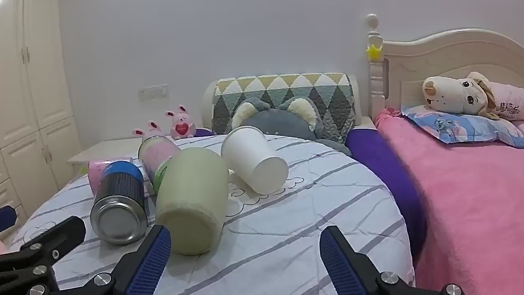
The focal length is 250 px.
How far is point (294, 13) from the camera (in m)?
1.033
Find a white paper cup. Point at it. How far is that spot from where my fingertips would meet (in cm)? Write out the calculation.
Where the fingertips would meet: pixel (246, 234), depth ≈ 12.9 cm
White paper cup: pixel (247, 152), depth ≈ 30.9 cm
Ahead = object depth − fingertip depth = 30.9 − 12.9 = 18.0 cm
Right of the fingertips ≈ 0.3 cm
Down from the fingertips ≈ -5.3 cm
Distance = √(ahead² + right² + down²) = √(18.0² + 0.3² + (-5.3)²) = 18.8 cm
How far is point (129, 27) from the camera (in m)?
1.289
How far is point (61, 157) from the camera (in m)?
1.635
